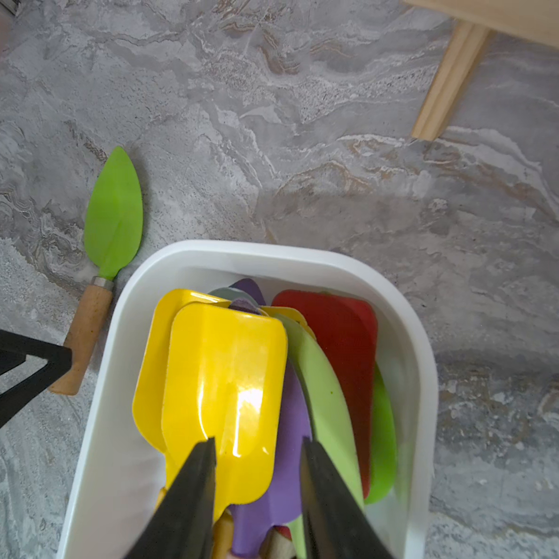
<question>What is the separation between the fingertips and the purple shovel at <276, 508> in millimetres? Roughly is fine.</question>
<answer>69</answer>
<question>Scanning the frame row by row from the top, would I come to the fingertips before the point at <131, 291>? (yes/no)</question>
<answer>No.</answer>
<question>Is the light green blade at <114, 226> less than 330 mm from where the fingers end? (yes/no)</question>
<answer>Yes.</answer>
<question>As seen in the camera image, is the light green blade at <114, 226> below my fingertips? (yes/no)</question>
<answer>No.</answer>
